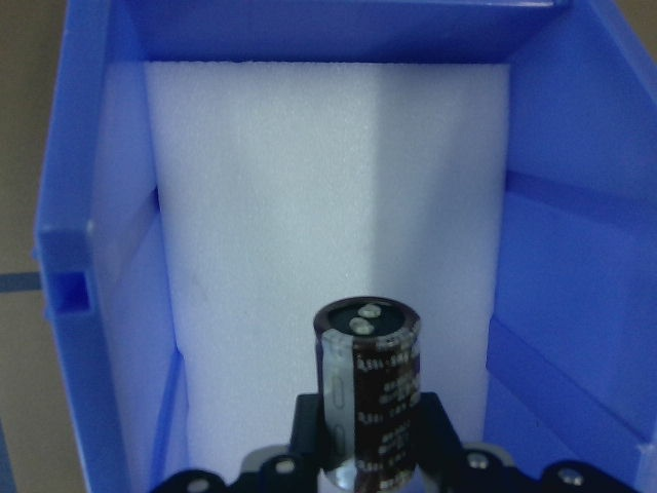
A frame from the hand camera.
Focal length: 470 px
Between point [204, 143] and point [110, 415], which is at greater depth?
point [204, 143]
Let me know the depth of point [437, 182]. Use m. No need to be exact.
roughly 0.25 meters
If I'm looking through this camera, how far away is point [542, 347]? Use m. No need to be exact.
roughly 0.23 meters
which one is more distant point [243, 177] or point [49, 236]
point [243, 177]
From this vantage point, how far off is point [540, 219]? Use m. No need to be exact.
roughly 0.23 meters
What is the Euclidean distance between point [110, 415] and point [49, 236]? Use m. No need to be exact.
roughly 0.05 meters
